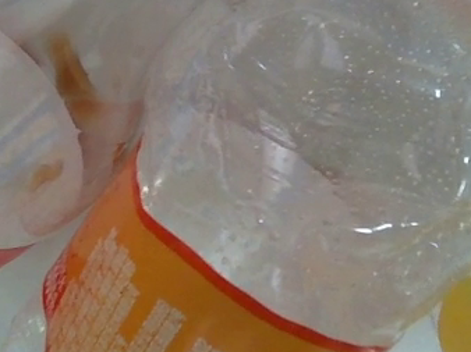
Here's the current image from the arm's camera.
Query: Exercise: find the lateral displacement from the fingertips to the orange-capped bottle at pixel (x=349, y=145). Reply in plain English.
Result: Seen from the wrist camera, the orange-capped bottle at pixel (x=349, y=145) is offset from the fingertips by 0.7 inches to the right.
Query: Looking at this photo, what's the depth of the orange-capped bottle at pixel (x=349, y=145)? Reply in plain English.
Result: From where the picture was taken, the orange-capped bottle at pixel (x=349, y=145) is about 2.9 inches away.
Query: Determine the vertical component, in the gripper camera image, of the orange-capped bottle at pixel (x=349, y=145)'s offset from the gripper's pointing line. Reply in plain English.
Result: From the hand camera's perspective, the orange-capped bottle at pixel (x=349, y=145) is offset from the gripper centerline by 1.4 inches up.
